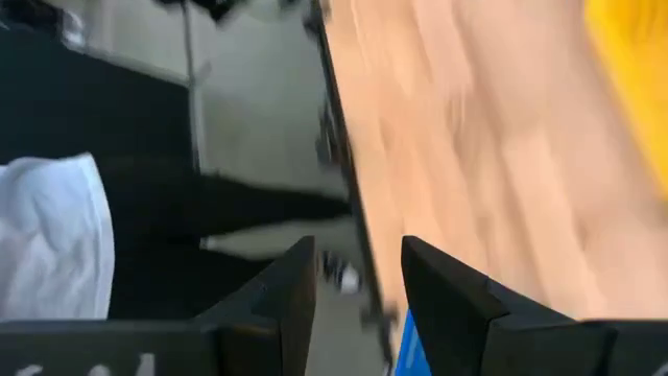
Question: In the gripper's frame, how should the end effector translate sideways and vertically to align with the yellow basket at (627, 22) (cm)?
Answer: Move 13.5 centimeters right and 7.5 centimeters up.

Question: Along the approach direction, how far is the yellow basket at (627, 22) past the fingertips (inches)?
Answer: Roughly 3.5 inches.

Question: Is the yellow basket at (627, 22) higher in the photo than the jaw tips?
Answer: Yes.

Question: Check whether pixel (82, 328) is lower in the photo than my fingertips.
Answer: Yes.

